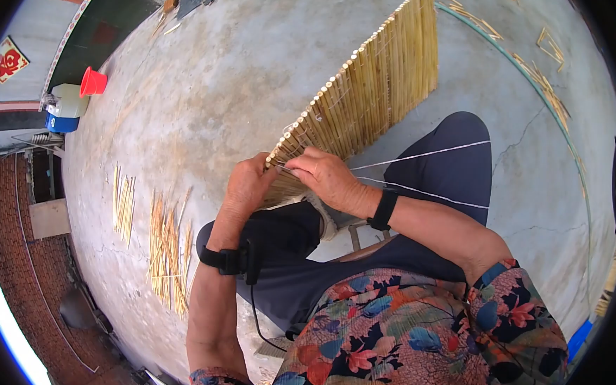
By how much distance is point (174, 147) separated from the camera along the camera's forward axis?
2.981 feet

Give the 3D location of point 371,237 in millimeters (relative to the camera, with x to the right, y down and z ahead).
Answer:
(214, 150, 694)

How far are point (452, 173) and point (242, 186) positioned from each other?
1.043 feet

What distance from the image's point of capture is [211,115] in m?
0.819

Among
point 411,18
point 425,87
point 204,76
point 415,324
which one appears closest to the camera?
point 415,324

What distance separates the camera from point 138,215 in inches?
44.22

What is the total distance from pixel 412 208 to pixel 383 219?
44mm

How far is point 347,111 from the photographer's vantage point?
1.342 ft

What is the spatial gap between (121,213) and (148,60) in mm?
1157

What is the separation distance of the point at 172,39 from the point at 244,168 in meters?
1.192

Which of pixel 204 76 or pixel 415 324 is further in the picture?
pixel 204 76

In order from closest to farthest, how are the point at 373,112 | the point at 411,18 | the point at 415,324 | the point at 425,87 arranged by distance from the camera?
the point at 415,324
the point at 411,18
the point at 373,112
the point at 425,87

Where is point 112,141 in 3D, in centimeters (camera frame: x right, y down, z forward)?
(-152.8, -38.4, 113.8)

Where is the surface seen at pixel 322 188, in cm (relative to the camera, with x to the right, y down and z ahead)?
(2.0, -0.6, 30.0)

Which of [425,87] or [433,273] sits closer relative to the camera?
[433,273]

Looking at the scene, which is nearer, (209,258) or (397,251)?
(209,258)

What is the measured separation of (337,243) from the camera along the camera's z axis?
77.2cm

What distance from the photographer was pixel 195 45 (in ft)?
2.587

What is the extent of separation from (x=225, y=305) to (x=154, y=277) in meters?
1.373

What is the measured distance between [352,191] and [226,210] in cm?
18.1

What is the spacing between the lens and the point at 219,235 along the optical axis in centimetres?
27.9

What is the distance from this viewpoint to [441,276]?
0.293m

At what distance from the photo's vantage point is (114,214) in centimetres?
125.9
